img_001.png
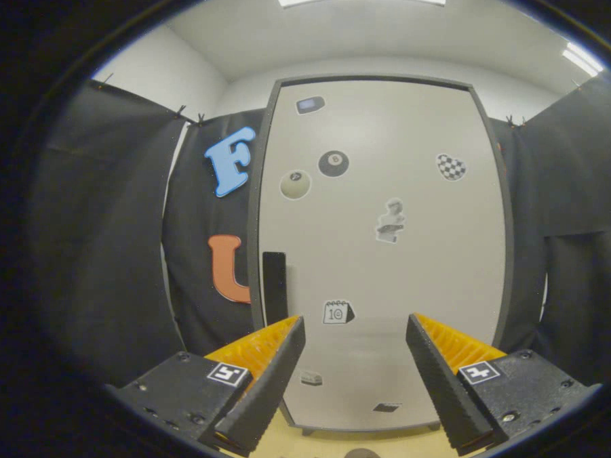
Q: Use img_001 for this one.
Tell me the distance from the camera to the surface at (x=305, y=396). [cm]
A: 27.7 cm
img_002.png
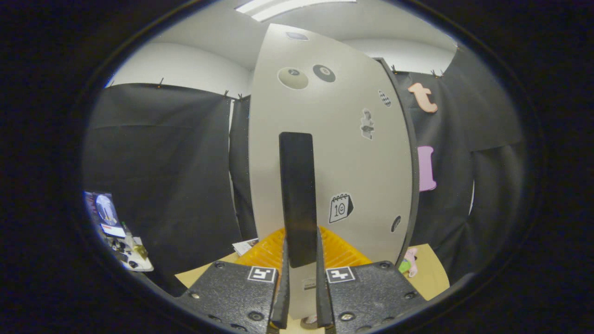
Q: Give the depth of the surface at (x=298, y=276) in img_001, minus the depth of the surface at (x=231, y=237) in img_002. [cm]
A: -80.8 cm
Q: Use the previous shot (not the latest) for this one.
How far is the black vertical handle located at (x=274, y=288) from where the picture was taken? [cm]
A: 27.1 cm
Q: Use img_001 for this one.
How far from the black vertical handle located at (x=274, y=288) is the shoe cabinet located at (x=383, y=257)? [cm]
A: 14.4 cm
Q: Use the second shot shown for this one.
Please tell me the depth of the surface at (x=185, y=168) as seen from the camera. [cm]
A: 87.2 cm
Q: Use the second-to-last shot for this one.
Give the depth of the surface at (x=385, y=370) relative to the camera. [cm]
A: 24.9 cm
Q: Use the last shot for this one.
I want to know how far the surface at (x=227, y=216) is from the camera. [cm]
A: 109.4 cm
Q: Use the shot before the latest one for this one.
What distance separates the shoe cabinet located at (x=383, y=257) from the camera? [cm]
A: 26.0 cm
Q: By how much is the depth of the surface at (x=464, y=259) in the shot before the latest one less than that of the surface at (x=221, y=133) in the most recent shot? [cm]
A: 88.8 cm
